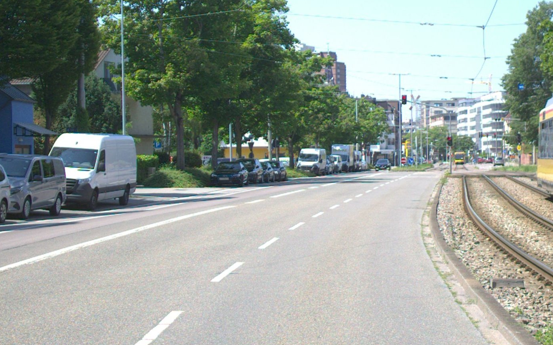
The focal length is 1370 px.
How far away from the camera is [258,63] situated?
79.5 metres

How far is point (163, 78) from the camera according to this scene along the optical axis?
77.8 metres

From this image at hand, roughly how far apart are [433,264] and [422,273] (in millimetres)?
1601

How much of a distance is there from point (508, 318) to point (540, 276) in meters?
5.19

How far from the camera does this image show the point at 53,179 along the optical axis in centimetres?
4162

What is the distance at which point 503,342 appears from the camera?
11.2 meters

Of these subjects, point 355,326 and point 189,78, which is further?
point 189,78

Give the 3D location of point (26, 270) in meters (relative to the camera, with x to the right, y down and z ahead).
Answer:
(-3.24, 1.27, 17.79)

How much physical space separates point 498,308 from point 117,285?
16.0 ft

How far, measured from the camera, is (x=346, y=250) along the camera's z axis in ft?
70.8

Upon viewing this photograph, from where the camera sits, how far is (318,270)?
58.8 feet

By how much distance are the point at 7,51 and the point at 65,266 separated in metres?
33.2

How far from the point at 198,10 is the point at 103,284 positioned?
6348 centimetres

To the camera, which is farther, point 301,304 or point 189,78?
point 189,78

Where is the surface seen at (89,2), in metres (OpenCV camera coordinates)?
(-8.30, -7.54, 60.92)

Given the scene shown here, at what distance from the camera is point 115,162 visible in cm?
4833

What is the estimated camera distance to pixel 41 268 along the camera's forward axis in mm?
18239

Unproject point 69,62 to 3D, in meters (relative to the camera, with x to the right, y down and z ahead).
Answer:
(-7.90, -4.20, 52.49)

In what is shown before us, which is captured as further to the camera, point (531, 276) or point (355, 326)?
point (531, 276)

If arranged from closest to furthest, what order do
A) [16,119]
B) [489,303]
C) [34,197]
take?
[489,303]
[34,197]
[16,119]

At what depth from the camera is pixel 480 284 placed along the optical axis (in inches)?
609

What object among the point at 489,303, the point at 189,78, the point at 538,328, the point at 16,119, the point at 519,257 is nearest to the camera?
the point at 538,328

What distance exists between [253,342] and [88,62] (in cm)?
5160
